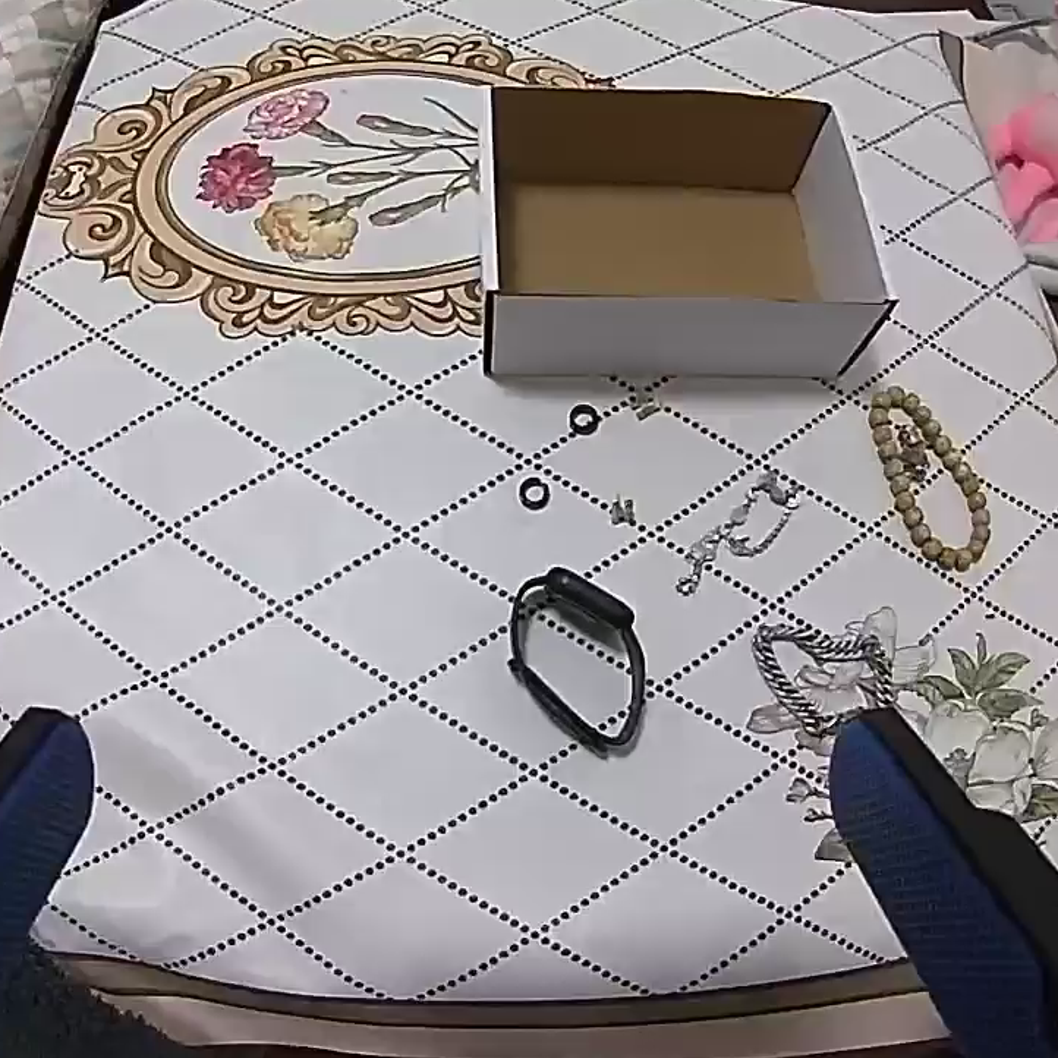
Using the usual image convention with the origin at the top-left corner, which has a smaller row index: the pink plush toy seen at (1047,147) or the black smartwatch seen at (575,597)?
the pink plush toy
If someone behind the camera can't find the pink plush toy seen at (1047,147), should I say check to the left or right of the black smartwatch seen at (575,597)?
right
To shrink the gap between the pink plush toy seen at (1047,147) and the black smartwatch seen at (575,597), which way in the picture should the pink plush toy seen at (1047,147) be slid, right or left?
left
